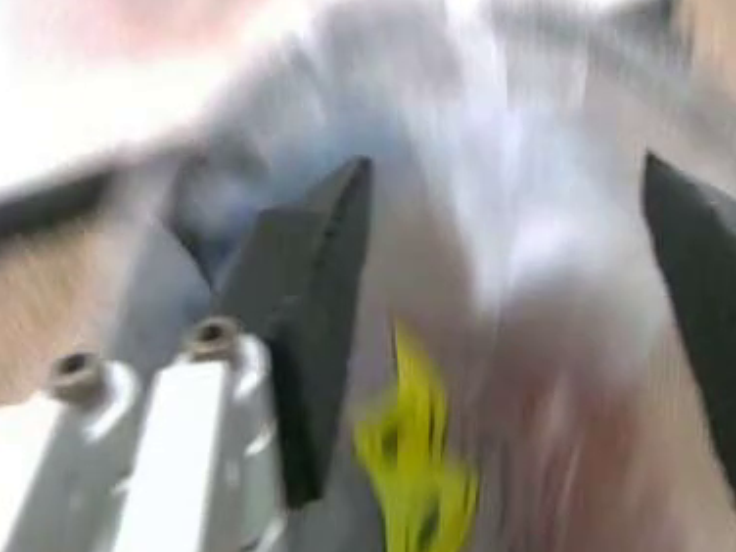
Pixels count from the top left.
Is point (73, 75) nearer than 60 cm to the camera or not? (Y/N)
Y

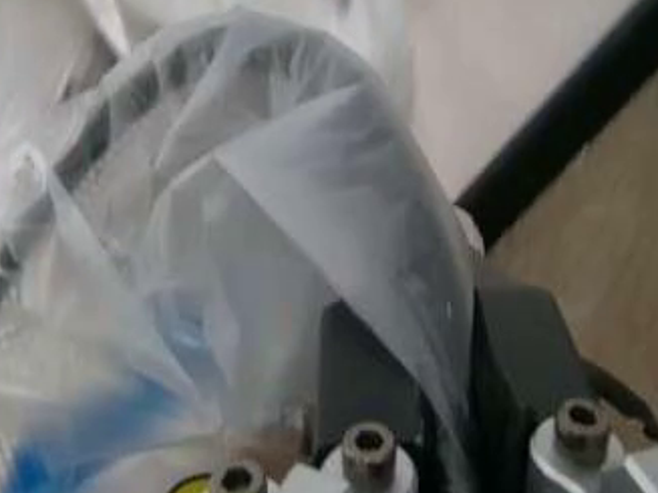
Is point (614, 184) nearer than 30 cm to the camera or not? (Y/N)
N

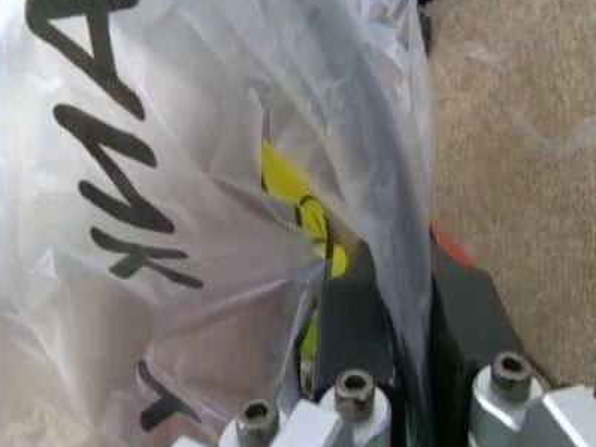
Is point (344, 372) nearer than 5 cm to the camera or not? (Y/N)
N

